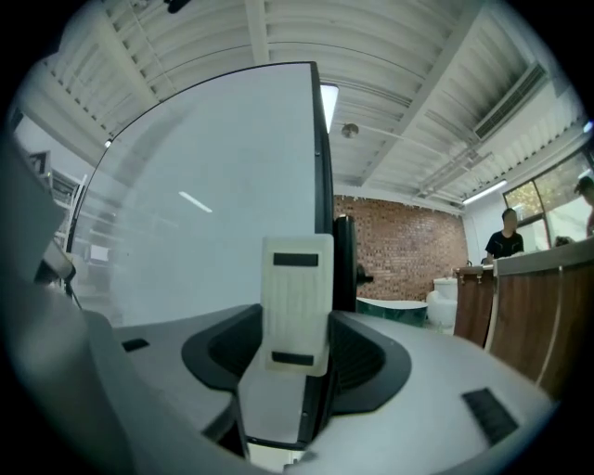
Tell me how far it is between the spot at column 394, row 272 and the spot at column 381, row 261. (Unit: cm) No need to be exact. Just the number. 37
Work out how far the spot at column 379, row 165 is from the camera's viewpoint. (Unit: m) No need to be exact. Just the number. 2.04
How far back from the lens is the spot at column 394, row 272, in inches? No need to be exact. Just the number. 90
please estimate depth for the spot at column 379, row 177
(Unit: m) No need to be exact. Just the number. 2.58
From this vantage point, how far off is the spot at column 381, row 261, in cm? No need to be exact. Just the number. 234
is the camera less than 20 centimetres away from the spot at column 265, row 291 yep
